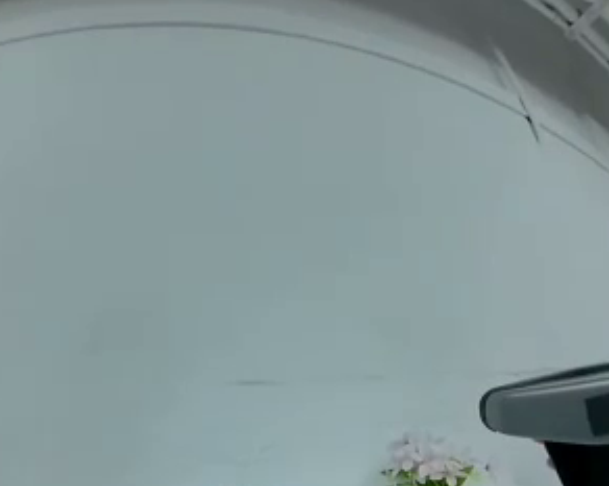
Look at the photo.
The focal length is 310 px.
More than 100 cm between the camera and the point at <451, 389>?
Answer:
no
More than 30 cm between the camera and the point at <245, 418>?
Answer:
yes
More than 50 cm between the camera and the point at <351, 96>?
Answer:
yes
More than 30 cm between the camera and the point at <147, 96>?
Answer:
yes
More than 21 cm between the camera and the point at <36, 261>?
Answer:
yes
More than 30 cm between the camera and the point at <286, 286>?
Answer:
yes
